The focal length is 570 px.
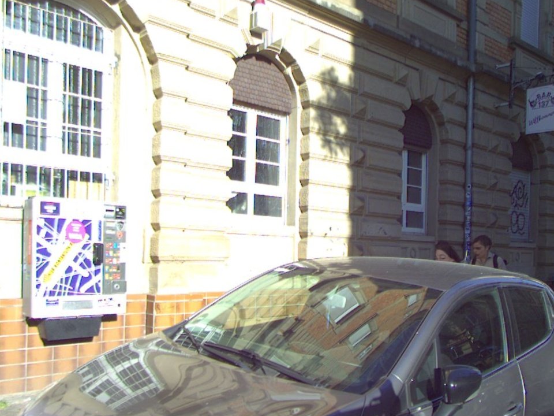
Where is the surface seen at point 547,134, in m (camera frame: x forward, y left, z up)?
(12.51, -5.64, 1.44)

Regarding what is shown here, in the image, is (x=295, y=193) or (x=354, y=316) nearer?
(x=354, y=316)

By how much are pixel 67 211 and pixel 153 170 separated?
4.07ft

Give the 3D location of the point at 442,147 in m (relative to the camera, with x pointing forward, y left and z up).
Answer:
(10.23, -2.85, 0.99)

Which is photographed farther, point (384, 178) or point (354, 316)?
point (384, 178)

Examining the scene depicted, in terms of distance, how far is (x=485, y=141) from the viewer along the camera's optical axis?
1075 centimetres

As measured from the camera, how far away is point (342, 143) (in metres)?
8.18

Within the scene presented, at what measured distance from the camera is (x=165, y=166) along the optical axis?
237 inches

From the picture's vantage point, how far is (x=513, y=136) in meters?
11.6

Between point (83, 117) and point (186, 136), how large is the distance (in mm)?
1087

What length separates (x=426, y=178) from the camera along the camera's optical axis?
34.0 feet

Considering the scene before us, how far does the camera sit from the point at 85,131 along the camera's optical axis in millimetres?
5758

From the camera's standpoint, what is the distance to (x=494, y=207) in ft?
36.1

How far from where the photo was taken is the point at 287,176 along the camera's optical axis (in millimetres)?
7955

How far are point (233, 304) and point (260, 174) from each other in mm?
4490

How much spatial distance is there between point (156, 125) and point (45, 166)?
4.08 feet

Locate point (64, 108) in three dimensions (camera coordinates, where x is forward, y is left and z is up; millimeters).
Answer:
(5654, 2114, 943)

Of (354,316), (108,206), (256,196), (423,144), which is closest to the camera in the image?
(354,316)

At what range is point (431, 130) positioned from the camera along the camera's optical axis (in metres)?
10.2

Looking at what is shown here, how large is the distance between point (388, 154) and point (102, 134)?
4.64 meters

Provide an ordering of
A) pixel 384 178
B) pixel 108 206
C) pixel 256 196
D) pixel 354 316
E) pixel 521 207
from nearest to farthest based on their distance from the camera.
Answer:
pixel 354 316
pixel 108 206
pixel 256 196
pixel 384 178
pixel 521 207

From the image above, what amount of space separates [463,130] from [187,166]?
5.98m
